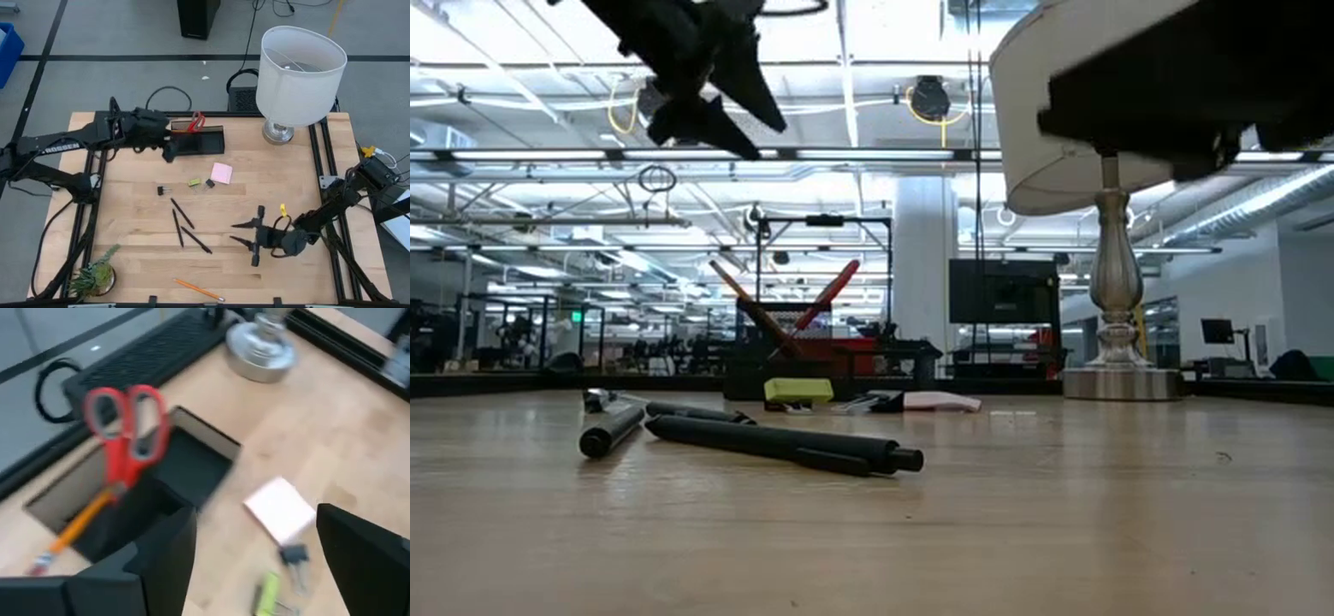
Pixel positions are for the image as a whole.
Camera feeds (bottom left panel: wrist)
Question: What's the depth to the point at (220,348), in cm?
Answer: approx. 51.9 centimeters

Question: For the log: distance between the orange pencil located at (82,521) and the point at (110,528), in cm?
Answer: approx. 3.5 centimeters

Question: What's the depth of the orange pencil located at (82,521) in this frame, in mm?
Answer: approx. 309 millimeters

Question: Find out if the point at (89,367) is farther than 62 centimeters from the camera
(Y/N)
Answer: Y

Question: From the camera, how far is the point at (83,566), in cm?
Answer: approx. 30.5 centimeters

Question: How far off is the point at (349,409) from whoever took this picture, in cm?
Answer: approx. 48.1 centimeters

